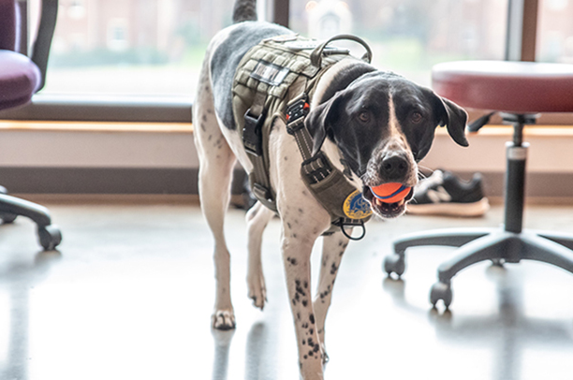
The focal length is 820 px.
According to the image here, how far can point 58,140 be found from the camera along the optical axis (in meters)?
3.39

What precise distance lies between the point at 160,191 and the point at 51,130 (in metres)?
0.50

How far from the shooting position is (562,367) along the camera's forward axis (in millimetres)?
1929

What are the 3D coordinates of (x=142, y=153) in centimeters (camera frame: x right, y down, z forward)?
(-59, -15, 342)

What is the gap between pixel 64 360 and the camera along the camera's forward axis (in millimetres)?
1928

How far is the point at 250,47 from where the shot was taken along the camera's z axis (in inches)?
75.9

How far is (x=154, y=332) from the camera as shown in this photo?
2.11m

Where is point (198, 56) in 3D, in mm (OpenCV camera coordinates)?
(-379, -579, 3588)

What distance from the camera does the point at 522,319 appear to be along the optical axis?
2.24 metres

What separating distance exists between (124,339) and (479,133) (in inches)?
76.5

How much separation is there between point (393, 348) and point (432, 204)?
4.47 feet

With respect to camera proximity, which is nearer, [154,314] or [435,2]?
[154,314]

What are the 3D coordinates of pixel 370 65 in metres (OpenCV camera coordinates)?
(0.17, -0.24, 1.62)

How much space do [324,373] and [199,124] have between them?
27.5 inches

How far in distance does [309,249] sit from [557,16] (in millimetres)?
2427

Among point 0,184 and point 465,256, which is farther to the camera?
point 0,184

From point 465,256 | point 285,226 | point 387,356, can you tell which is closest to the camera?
point 285,226

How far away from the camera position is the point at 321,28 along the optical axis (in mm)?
3575

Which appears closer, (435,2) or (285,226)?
(285,226)

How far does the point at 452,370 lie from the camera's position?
1908 mm

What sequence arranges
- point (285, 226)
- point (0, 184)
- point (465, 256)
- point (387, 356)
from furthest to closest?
point (0, 184)
point (465, 256)
point (387, 356)
point (285, 226)

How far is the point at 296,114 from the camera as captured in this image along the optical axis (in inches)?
62.7

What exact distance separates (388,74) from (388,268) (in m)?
1.15
